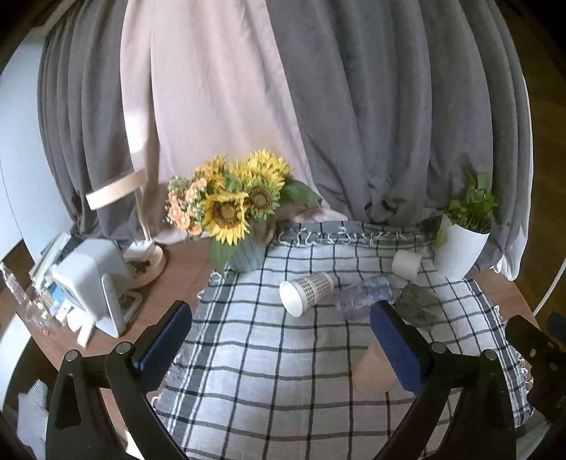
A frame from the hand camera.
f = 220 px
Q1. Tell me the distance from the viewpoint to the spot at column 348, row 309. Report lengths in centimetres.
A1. 35.2 centimetres.

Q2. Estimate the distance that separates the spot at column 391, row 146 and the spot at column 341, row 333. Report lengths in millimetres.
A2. 448 millimetres.

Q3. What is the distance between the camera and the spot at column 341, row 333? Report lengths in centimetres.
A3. 35.7 centimetres.

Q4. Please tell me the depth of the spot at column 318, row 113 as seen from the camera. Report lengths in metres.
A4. 0.434 metres.

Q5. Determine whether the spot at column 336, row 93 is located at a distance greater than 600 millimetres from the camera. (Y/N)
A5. N.

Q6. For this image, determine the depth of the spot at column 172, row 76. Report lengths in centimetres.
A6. 37.4 centimetres.

